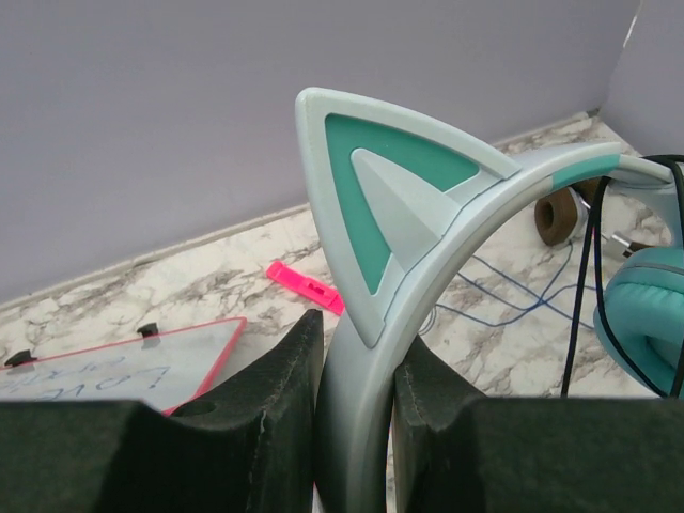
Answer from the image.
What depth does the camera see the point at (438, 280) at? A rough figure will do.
0.10 m
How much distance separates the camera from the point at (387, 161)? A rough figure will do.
0.10 m
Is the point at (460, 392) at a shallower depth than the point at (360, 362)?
yes
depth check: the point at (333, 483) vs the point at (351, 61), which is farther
the point at (351, 61)
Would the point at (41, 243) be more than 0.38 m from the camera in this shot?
yes
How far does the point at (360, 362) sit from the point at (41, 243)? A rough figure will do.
0.66 m
